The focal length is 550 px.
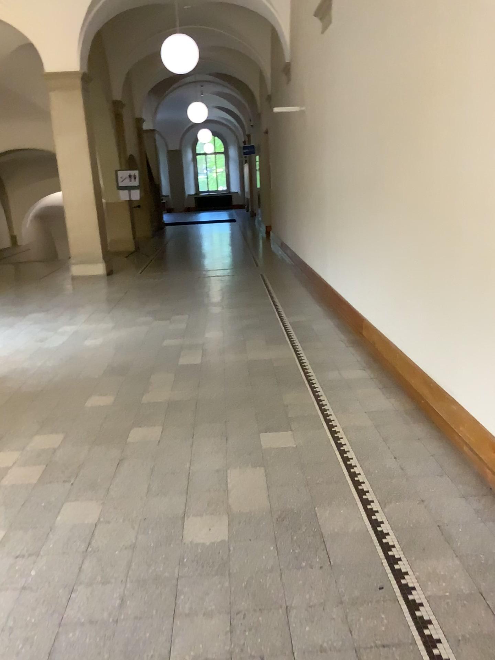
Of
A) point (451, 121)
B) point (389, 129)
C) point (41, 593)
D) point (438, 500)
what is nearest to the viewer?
point (41, 593)

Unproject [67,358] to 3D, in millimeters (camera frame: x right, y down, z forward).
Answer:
(-1584, 315, 4871)

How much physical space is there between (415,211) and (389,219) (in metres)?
0.54

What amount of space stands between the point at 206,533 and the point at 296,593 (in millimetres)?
512

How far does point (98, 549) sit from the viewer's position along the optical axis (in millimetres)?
2316

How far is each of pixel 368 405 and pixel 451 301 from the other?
0.91m

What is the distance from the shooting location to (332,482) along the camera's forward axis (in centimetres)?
274

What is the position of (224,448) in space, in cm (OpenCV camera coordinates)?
(-13, 72, 315)

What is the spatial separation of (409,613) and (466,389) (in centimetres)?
141

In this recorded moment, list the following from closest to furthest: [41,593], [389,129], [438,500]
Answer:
[41,593], [438,500], [389,129]

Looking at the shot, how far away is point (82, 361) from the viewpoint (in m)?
4.78

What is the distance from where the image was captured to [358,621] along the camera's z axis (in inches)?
74.1

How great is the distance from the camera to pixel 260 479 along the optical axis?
2.80 metres

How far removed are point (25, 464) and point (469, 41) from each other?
10.5ft

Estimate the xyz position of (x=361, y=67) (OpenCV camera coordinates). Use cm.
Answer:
(99, -220, 475)

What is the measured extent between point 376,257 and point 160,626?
11.1 feet

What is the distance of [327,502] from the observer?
8.43 feet

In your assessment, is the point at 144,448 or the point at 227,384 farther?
the point at 227,384

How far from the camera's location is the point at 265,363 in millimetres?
4555

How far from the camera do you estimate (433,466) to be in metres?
2.82

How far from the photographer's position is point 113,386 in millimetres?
4184

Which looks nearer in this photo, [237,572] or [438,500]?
[237,572]
